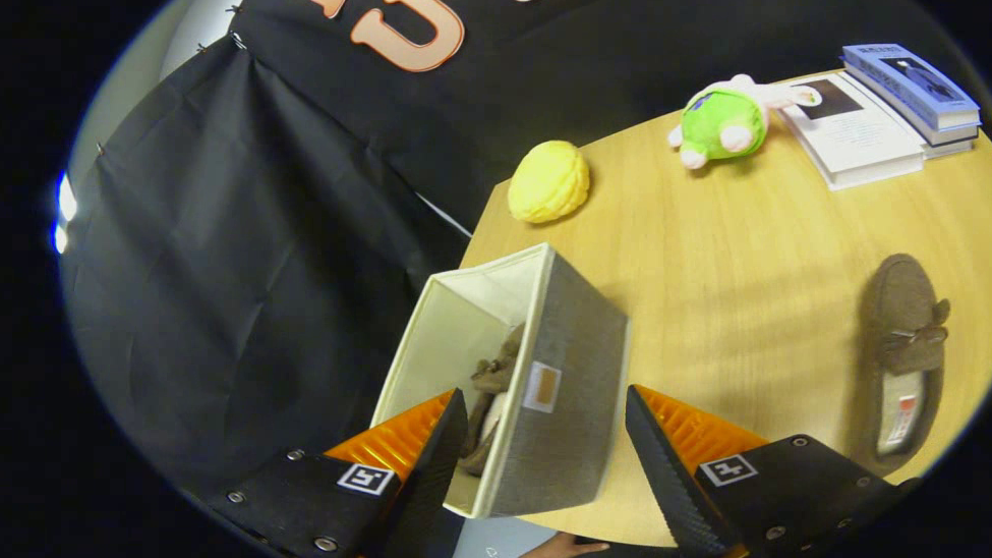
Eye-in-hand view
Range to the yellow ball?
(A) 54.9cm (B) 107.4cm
A
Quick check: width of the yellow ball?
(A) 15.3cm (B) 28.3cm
A
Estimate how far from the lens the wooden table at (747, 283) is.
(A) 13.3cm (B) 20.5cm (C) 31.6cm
C
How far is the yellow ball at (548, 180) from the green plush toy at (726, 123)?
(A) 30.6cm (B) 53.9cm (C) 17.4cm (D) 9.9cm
A
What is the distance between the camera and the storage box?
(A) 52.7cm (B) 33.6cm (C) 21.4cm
C
